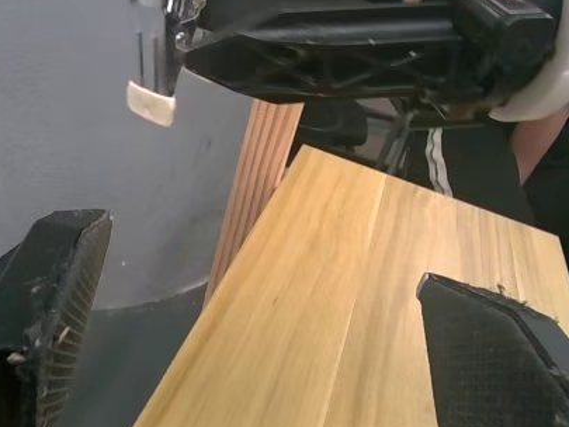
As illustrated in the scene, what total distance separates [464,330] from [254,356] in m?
0.26

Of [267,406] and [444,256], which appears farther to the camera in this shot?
[444,256]

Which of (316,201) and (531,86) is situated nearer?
(531,86)

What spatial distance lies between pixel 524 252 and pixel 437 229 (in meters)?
0.07

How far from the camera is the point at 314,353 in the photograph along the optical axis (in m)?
0.35

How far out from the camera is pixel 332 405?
31.8 centimetres

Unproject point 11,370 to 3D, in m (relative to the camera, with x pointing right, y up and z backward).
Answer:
(-0.030, -0.017, -0.057)

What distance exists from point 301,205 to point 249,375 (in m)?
0.19

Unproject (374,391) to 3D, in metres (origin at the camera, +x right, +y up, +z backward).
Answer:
(0.052, -0.105, -0.328)

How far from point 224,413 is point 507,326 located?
0.25 meters

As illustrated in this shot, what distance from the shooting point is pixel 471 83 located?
0.514 ft

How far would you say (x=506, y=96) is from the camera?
165 mm

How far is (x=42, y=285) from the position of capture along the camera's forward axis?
0.216 ft

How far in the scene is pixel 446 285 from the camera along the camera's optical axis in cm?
10.0

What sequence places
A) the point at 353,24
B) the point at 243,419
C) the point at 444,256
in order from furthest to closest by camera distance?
the point at 444,256, the point at 243,419, the point at 353,24

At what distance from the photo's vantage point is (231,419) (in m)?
0.30

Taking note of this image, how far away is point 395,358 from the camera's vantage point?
35.0 centimetres

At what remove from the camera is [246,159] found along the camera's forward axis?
537 millimetres

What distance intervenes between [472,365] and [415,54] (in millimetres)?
87

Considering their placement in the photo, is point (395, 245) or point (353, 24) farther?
point (395, 245)

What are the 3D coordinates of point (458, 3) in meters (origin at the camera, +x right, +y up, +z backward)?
(0.044, 0.054, -0.147)

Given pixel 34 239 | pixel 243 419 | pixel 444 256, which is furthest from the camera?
pixel 444 256
